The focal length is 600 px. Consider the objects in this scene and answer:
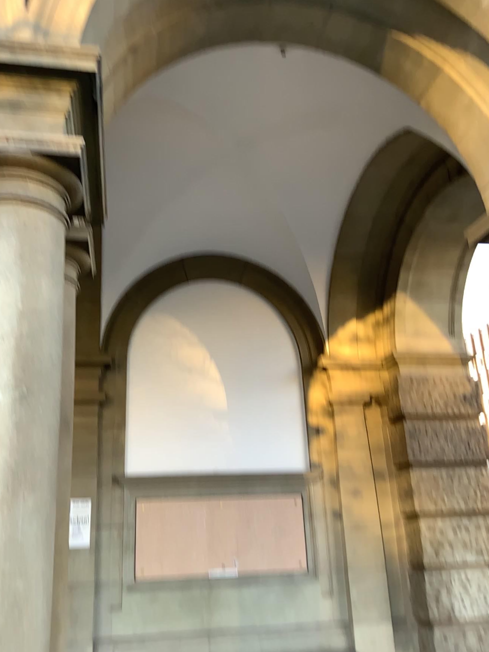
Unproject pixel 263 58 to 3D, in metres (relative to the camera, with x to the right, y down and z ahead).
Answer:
(0.14, -1.96, 4.38)

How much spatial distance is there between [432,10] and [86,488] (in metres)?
3.42

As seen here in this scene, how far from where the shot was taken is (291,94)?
185 inches

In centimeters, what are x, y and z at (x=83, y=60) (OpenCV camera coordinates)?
(-64, -106, 238)

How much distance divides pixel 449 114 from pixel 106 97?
2252 millimetres

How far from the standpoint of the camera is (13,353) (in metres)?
2.00

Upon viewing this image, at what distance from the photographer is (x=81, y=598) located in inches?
98.5

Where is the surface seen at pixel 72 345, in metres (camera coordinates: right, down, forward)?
(-0.86, 0.10, 2.96)

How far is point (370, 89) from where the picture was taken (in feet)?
14.8

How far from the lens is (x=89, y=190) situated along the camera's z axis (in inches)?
109

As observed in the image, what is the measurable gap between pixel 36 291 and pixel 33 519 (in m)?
0.78

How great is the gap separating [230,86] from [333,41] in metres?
0.89

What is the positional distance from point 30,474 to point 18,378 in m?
0.32

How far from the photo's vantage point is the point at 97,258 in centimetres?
308

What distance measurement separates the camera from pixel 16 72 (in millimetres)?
2348

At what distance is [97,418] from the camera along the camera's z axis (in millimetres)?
2843

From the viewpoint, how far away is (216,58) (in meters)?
4.30

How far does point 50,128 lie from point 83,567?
184 centimetres
